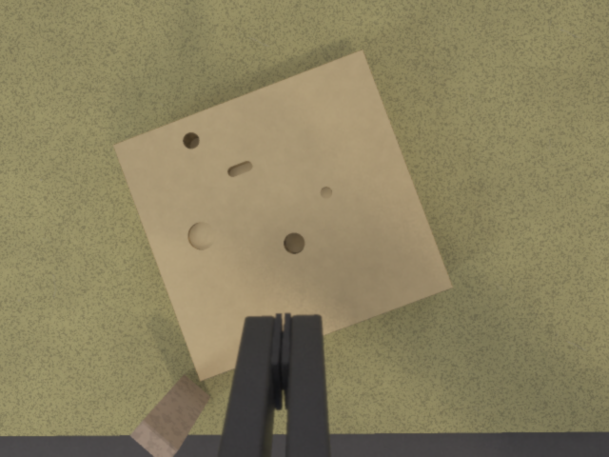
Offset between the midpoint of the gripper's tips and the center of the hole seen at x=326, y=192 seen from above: 6.2 centimeters
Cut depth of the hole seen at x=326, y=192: 0.4 centimeters
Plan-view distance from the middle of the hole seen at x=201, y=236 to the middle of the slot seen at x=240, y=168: 4.3 centimeters
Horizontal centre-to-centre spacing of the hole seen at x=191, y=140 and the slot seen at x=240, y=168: 3.2 centimeters
